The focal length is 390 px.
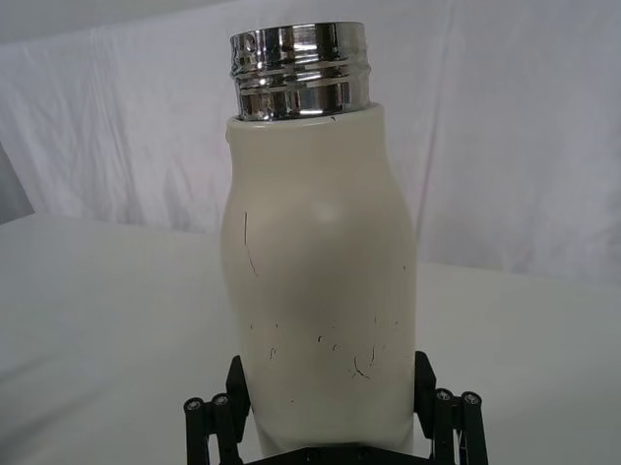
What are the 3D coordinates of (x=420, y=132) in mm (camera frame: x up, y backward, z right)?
(117, -453, 129)

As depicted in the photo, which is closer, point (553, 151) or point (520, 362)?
point (520, 362)

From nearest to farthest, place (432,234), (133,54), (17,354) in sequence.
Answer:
(17,354)
(432,234)
(133,54)

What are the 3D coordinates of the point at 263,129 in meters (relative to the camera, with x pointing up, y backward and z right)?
(0.029, -0.110, -0.013)

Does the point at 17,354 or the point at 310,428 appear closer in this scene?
the point at 310,428

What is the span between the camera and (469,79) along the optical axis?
1.358 feet

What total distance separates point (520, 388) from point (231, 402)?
220 millimetres

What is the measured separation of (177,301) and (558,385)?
361 mm

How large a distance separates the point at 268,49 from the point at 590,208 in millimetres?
437

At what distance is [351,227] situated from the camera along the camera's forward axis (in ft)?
0.375

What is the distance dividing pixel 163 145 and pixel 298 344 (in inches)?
23.16

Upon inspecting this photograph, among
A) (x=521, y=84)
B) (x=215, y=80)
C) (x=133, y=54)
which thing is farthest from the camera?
(x=133, y=54)

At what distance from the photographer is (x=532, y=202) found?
43.1cm

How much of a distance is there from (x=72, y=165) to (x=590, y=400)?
0.849 metres

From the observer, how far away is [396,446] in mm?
146

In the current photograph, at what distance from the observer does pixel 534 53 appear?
383 millimetres

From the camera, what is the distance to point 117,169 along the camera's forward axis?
70.1 cm

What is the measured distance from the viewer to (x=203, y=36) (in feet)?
1.760

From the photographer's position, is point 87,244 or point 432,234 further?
point 87,244

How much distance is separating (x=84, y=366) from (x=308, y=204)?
32.2 cm

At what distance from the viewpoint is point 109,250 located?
0.591 meters

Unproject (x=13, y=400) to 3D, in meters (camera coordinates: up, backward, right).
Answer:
(-0.132, -0.302, -0.234)

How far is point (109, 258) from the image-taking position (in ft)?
1.842
